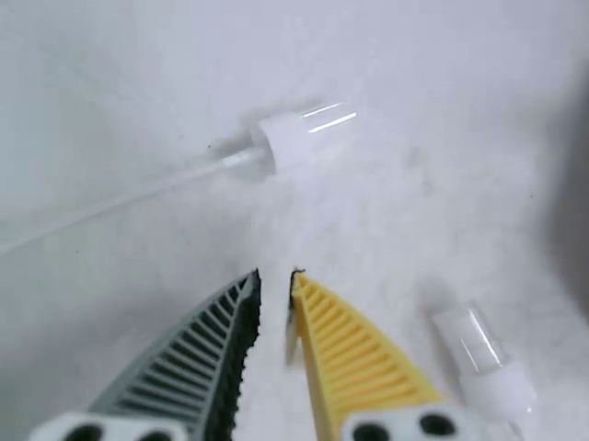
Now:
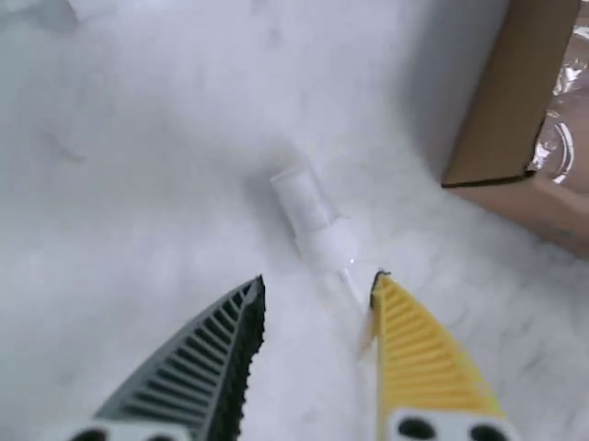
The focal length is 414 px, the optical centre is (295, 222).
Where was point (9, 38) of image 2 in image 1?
[209, 189]
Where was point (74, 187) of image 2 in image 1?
hidden
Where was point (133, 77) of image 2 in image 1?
[309, 221]
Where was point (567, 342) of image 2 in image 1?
out of view
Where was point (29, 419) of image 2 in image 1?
out of view
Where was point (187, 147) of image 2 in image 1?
[354, 283]
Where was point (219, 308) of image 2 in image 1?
on the gripper
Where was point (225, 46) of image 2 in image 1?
[386, 195]
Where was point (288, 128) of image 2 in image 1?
[447, 266]
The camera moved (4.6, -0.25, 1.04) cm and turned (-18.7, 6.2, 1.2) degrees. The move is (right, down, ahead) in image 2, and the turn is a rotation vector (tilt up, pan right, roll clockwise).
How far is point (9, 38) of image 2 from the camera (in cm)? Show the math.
In image 1: (209, 189)
Lens distortion: small
Without the rotation = (209, 189) rotated by (18.7, -6.2, -1.2) degrees = (149, 43)
Shift in x = 149 − 9 = 140 px
Pixels from centre = 149 − 295 = -146 px
Depth = (focal length × move right − pixels from centre × move ahead) / shift = (414 × 4.6 − (-146) × 1.04) / 140 = (1904.4 − (-151.84)) / 140 = 2056.24 / 140 = 14.7 cm
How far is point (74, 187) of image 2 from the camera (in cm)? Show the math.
In image 1: hidden, so can't triangulate
Depth by eye ≈ 15.0 cm
